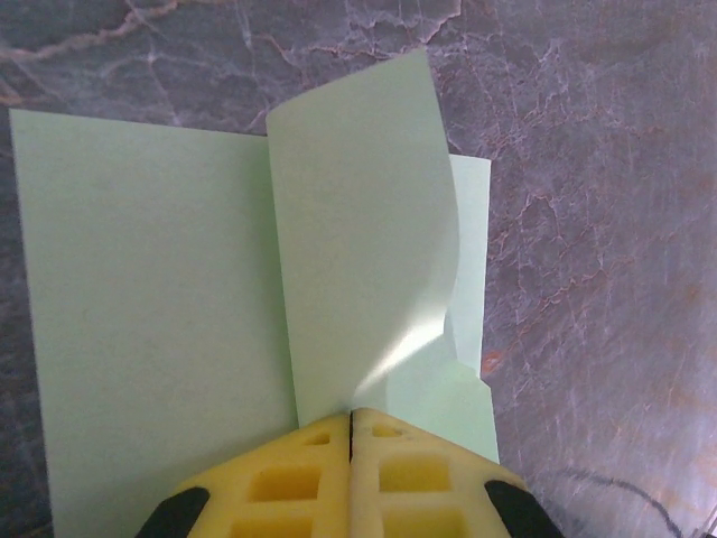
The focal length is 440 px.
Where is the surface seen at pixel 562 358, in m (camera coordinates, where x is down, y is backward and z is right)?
(0.032, -0.160, 0.077)

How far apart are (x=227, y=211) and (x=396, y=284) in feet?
0.110

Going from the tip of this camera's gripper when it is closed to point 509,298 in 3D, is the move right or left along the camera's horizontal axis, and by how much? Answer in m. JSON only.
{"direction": "right", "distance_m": 0.046}

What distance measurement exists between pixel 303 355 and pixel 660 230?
217mm

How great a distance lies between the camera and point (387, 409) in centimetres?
9.6

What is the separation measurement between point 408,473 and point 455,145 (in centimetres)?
7.6

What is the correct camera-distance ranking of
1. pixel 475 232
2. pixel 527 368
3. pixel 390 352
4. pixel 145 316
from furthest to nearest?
pixel 527 368 → pixel 475 232 → pixel 390 352 → pixel 145 316

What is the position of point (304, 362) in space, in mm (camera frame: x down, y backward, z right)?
(17, -81, -9)

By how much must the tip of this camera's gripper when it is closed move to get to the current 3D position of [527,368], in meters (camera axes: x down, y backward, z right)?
(-0.003, -0.050, 0.056)

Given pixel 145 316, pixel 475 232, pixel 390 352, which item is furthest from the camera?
pixel 475 232

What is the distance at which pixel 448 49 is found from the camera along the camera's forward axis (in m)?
0.104

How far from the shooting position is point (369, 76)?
7.6cm

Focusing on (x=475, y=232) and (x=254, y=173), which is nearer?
(x=254, y=173)

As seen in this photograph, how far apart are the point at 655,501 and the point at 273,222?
1.021 feet

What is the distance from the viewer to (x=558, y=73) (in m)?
0.138

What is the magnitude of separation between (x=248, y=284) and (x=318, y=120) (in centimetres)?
3.0

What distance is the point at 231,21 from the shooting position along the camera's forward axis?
7.0 centimetres

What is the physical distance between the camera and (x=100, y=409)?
0.207 feet

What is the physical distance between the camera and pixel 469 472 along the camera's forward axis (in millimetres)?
65

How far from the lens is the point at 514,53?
122 millimetres

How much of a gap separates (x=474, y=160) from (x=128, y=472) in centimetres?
10.0

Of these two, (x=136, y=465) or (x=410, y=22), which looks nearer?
(x=136, y=465)

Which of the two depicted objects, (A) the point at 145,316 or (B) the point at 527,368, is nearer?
(A) the point at 145,316

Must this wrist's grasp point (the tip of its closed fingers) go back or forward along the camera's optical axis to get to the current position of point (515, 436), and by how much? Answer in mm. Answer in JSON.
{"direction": "forward", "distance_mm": 50}

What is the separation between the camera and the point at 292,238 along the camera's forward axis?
7.5 cm

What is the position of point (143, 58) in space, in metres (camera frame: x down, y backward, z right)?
(-0.030, -0.062, -0.030)

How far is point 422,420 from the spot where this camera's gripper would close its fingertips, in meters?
0.020
